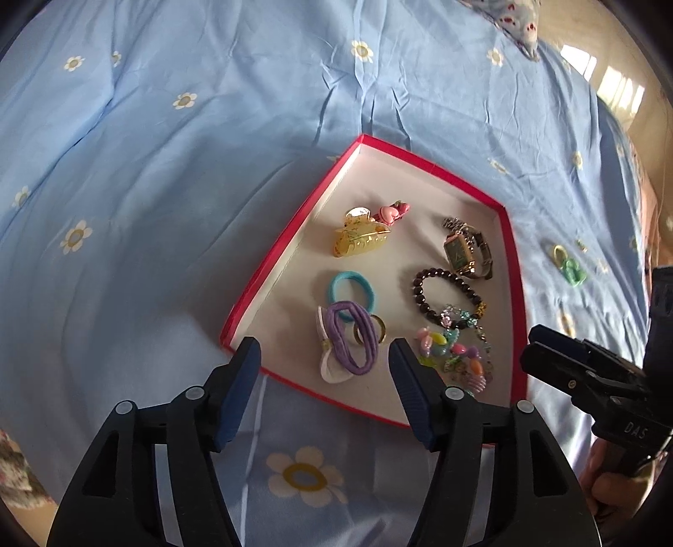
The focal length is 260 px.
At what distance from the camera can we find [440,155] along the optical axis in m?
0.327

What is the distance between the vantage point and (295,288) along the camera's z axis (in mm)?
181

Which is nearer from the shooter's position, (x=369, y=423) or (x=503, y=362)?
(x=369, y=423)

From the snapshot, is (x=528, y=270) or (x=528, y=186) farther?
(x=528, y=186)

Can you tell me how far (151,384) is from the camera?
0.122 m

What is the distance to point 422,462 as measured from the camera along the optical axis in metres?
0.127

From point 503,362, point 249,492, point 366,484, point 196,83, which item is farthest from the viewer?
point 196,83

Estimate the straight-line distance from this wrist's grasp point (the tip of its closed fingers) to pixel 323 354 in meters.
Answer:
0.020

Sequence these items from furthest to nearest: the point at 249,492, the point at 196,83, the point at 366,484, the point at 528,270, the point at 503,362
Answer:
the point at 196,83
the point at 528,270
the point at 503,362
the point at 366,484
the point at 249,492

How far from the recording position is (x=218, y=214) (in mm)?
207

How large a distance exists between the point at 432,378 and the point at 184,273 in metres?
0.170

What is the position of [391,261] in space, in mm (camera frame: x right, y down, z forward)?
(56, -12, 212)

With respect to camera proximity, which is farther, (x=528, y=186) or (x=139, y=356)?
(x=528, y=186)

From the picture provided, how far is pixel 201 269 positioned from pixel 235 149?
191 mm

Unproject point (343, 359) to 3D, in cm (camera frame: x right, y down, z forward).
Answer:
(1.1, 4.8, 14.7)

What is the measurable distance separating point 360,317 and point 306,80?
0.412m

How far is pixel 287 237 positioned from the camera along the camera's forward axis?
0.176 metres

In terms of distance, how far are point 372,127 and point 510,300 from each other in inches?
12.72

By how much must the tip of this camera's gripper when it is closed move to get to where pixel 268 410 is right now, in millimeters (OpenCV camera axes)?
(-32, 43, 3)

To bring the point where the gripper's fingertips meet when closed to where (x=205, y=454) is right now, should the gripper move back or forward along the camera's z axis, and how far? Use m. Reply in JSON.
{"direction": "back", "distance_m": 0.081}

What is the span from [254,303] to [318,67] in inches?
16.68

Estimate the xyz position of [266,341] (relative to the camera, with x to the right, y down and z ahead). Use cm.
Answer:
(-3.6, 4.0, 15.5)

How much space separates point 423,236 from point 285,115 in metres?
0.294

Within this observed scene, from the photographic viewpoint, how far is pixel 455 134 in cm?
38.5

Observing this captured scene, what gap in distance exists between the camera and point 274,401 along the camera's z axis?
13.7cm

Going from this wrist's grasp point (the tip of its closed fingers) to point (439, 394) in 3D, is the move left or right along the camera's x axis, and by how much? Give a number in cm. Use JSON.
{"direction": "right", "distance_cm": 3.8}

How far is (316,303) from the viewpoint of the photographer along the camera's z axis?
177 millimetres
